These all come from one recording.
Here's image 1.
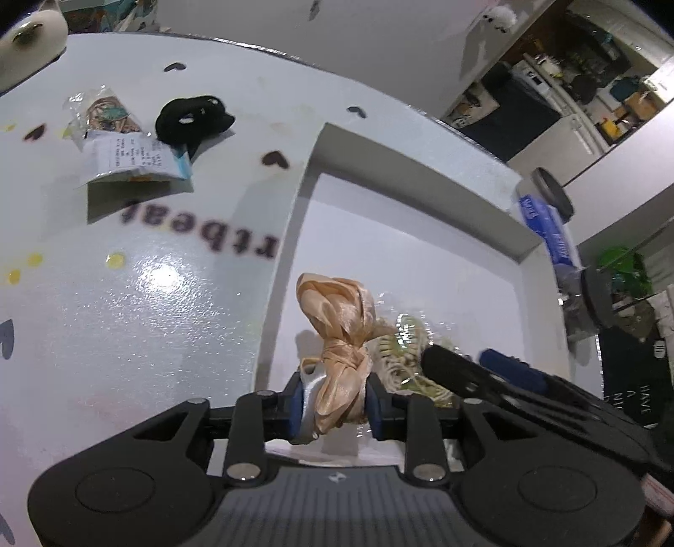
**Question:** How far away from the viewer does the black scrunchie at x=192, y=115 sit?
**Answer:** Around 22.3 cm.

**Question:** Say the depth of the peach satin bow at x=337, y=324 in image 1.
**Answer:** Around 15.6 cm.

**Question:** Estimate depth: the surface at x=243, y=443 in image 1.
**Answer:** Around 7.2 cm.

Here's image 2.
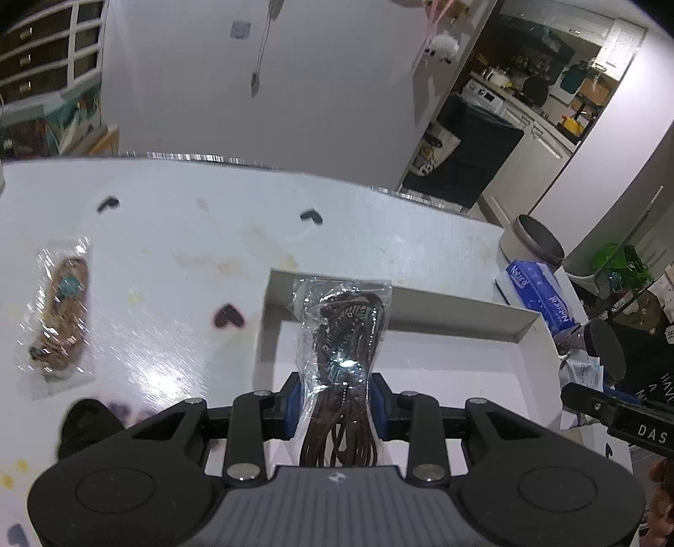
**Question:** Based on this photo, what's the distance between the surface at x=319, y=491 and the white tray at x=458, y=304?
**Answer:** Around 28.0 cm.

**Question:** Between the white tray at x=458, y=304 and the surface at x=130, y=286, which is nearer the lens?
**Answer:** The surface at x=130, y=286.

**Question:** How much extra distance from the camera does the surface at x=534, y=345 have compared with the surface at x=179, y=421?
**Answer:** Around 24.7 cm.

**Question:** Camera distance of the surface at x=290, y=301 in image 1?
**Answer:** Around 23.4 cm.

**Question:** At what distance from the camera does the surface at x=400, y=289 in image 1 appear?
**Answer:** Around 27.9 cm.

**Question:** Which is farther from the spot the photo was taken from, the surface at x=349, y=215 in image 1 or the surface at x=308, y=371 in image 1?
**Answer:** The surface at x=349, y=215 in image 1.

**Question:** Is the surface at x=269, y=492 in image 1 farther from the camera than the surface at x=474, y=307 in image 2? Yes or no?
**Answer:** No.

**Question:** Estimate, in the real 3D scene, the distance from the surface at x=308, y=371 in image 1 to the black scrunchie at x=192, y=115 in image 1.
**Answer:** Around 24.6 cm.

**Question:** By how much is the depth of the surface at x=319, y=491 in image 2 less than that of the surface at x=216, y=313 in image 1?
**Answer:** 15.7 cm.

